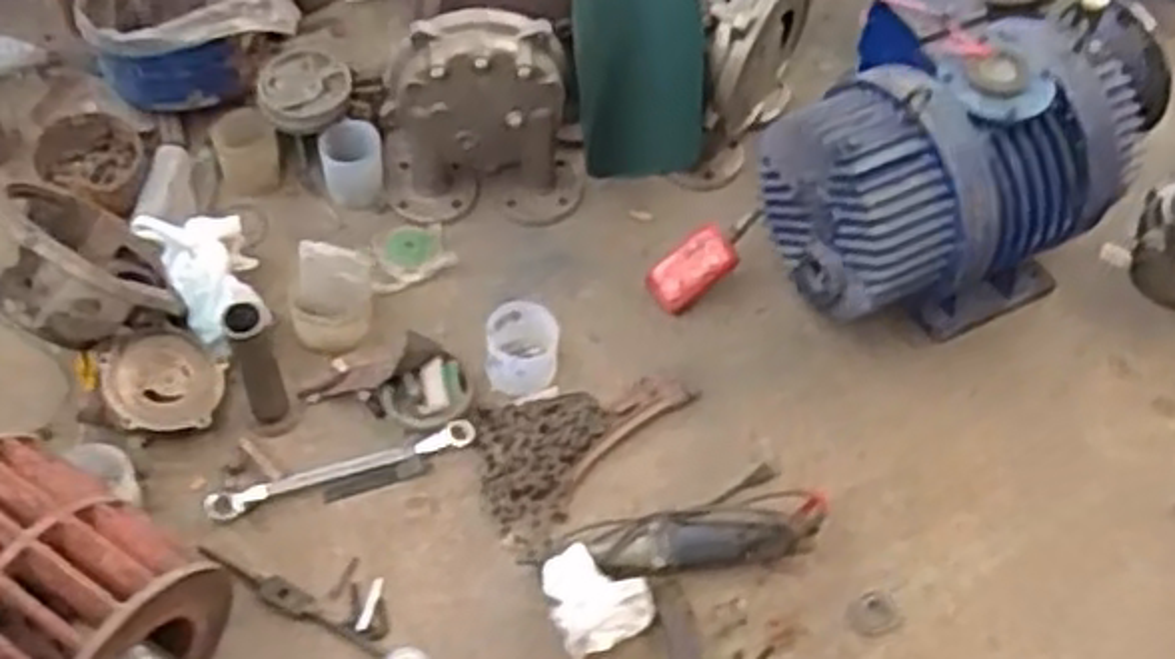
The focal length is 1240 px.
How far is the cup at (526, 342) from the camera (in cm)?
178.8
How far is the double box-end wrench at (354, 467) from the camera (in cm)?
171.1
